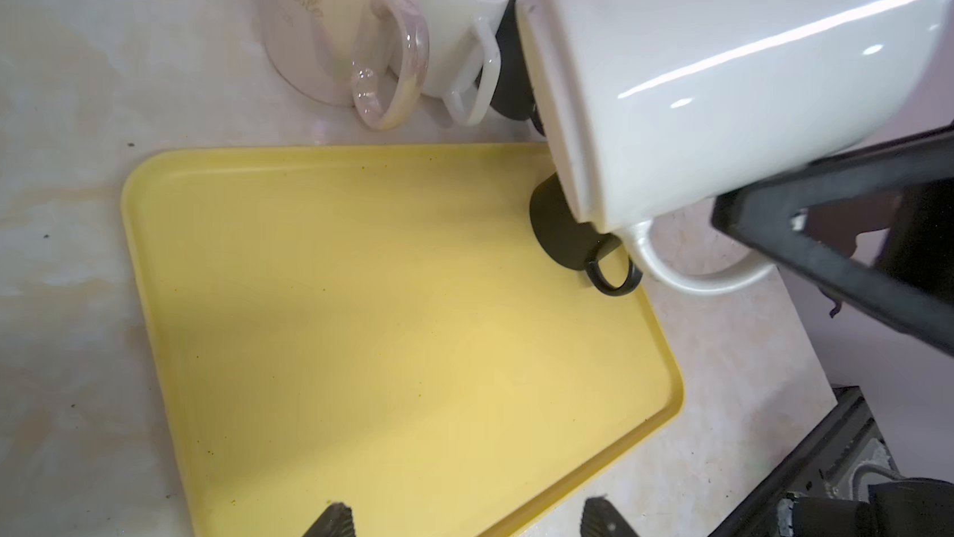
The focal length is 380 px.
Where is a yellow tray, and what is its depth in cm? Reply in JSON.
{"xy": [393, 367], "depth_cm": 25.0}
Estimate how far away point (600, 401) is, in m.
0.32
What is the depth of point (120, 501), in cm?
17.6
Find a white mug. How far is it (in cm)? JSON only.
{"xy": [699, 89], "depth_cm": 9.1}
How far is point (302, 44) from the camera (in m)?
0.25
